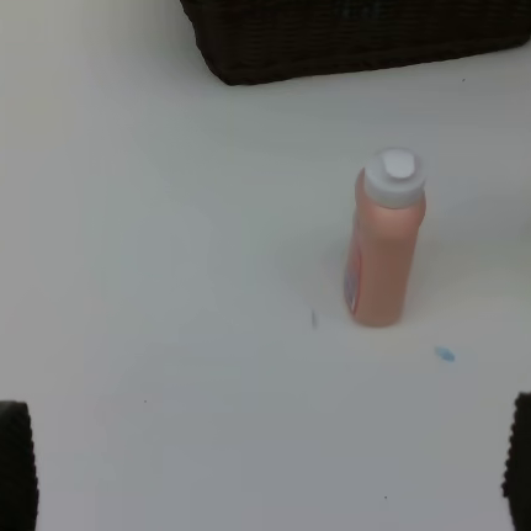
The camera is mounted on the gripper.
1. Were the pink bottle near [391, 185] dragged directly away from the gripper, would it drift left or right in this view?
right
2. To push the dark basket near [391, 4] off the farther of the photo's left and right edges, which side of it do I poke, left or right?
right
3. Sideways bump of the pink bottle near [391, 185] with the gripper: leading edge is right or left, camera view?
right
